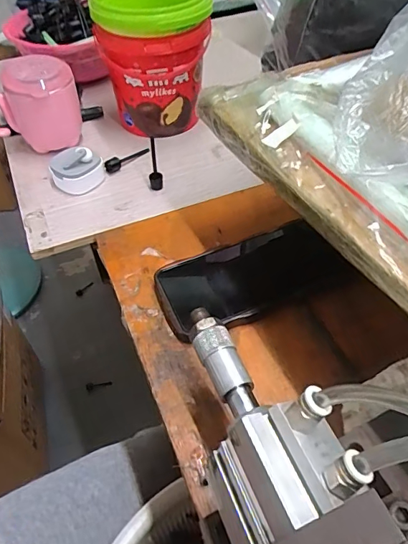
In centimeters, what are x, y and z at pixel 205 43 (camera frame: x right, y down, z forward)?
(0.2, -26.2, 49.4)

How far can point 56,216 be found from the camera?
46.4cm

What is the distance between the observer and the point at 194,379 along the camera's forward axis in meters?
0.335

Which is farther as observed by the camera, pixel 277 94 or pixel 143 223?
pixel 143 223

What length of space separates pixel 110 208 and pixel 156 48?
0.583 ft

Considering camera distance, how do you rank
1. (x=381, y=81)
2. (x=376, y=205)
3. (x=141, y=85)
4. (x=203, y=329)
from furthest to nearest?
(x=141, y=85) > (x=203, y=329) > (x=376, y=205) > (x=381, y=81)

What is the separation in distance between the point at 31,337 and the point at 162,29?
0.980 meters

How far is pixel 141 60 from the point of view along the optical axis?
46.7 cm

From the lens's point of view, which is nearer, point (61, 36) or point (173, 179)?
point (173, 179)

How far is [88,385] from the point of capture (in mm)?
1109

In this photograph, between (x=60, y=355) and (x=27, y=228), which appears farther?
(x=60, y=355)

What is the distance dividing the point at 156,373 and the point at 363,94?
0.235m

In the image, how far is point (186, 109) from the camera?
0.540 m

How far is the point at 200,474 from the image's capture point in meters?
0.292

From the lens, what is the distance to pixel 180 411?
0.319 m

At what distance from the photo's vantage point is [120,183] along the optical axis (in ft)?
1.639

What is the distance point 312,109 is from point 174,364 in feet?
0.692

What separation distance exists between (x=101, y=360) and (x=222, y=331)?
3.134ft

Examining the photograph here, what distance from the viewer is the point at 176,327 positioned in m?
0.356

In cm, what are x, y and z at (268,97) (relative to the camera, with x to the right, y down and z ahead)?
(4.6, -12.5, 31.2)

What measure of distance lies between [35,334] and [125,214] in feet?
2.905

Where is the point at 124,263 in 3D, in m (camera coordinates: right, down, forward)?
(-0.075, -0.008, 0.413)

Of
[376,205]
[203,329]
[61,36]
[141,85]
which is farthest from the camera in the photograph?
[61,36]
